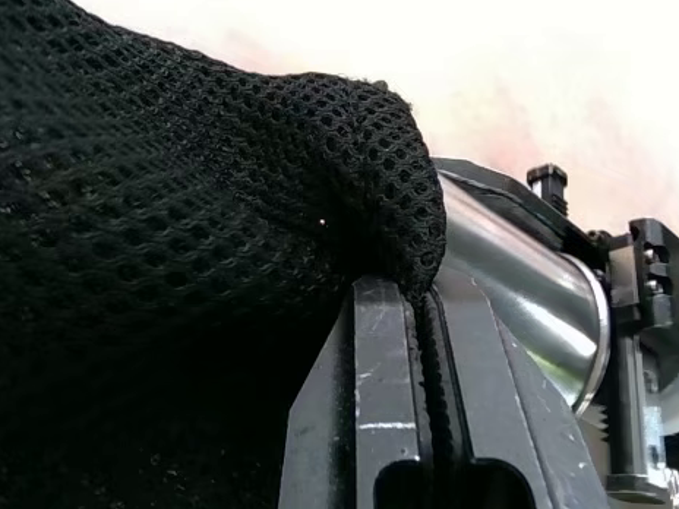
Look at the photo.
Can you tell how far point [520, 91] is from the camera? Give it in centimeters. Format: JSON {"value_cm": 25.5}
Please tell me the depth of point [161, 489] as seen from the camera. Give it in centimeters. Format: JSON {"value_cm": 8.6}
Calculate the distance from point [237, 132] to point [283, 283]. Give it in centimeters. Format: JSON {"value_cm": 3.3}
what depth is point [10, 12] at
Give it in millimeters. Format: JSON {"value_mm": 86}
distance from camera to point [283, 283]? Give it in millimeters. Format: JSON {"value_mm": 82}
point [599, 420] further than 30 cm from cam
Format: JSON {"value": false}
